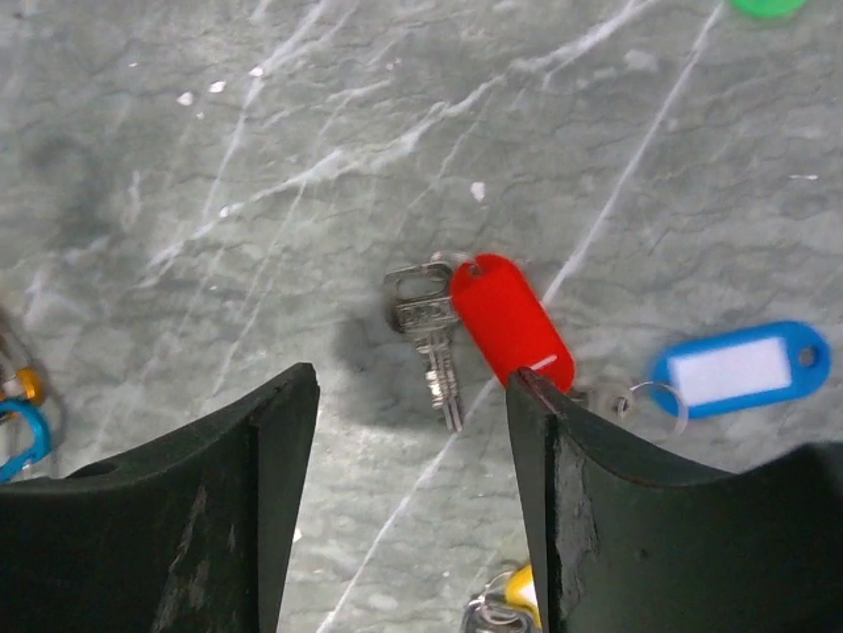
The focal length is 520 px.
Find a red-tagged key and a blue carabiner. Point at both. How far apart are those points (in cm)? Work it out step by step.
Red-tagged key: at (505, 317), depth ≈ 14.6 cm
Blue carabiner: at (42, 445), depth ≈ 18.1 cm
Gap across the image ≈ 16.5 cm
Depth gap = 18.1 − 14.6 = 3.5 cm
Straight-line distance = √(gap across the image² + depth gap²) = √(16.5² + 3.5²) = 16.9 cm
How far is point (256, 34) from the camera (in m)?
0.150
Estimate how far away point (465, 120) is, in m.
0.146
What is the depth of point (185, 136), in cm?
15.9
